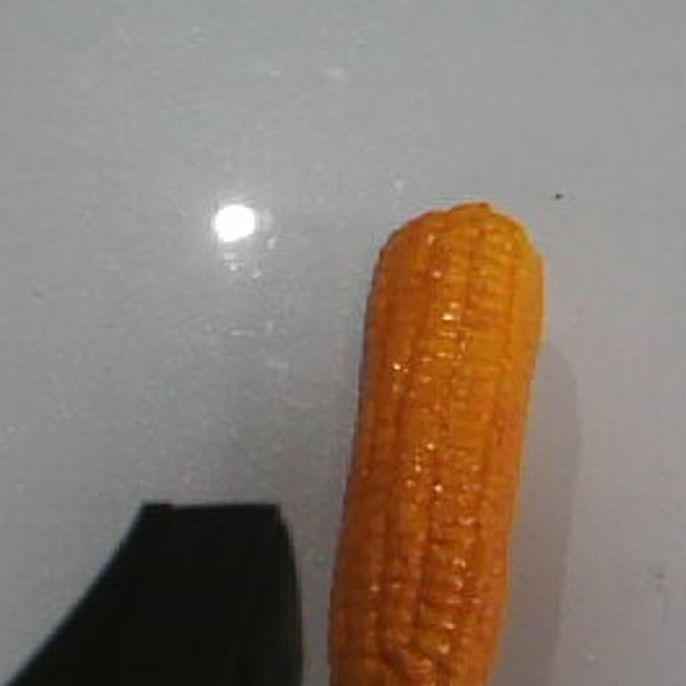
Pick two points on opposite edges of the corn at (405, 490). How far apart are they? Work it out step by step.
Real size ~ 3.8 cm
Edge pixels: (348, 483), (513, 504)
Size in the image = sqrt((513 - 348)**2 + (504 - 483)**2) = 166 px
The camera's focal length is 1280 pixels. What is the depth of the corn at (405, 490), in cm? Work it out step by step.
Depth = focal length * real size / size in the image = 1280 * 3.8 / 166 = 29.3 cm
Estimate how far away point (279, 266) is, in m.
0.360
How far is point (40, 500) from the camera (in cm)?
32.6
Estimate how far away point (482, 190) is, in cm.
37.3
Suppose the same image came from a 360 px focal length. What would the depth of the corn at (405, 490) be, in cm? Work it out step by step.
Depth = focal length * real size / size in the image = 360 * 3.8 / 166 = 8.2 cm
